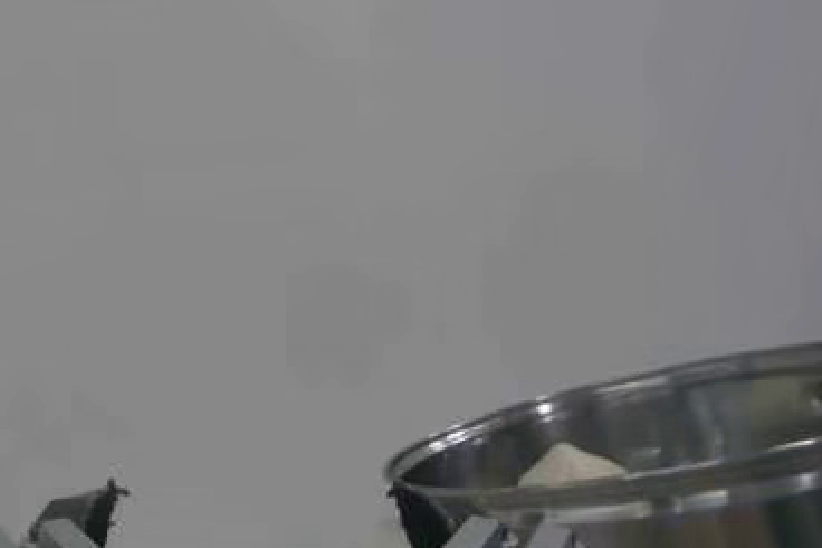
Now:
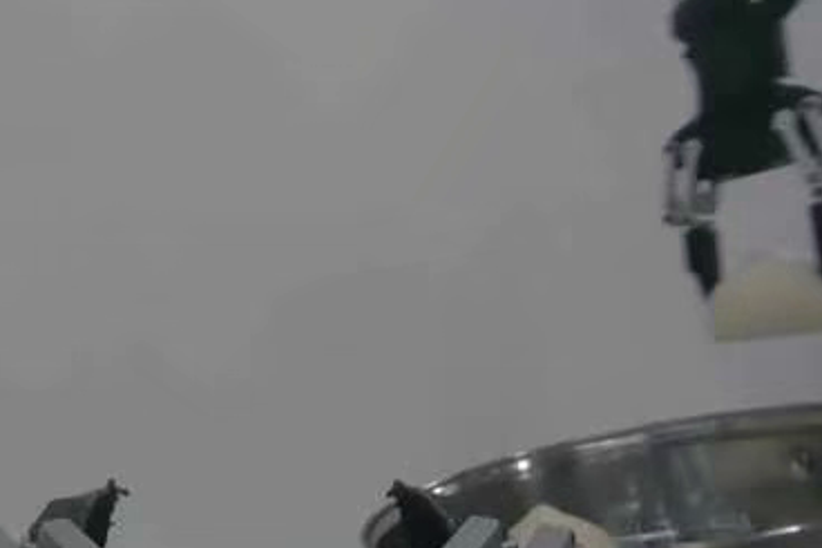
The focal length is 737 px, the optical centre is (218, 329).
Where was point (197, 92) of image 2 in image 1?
[218, 46]
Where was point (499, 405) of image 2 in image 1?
[520, 356]
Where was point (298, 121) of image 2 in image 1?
[319, 74]
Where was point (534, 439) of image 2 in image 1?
[556, 389]
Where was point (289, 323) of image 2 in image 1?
[311, 275]
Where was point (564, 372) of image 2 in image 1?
[585, 323]
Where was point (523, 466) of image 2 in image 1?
[545, 409]
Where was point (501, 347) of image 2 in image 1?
[523, 299]
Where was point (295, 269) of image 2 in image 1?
[317, 222]
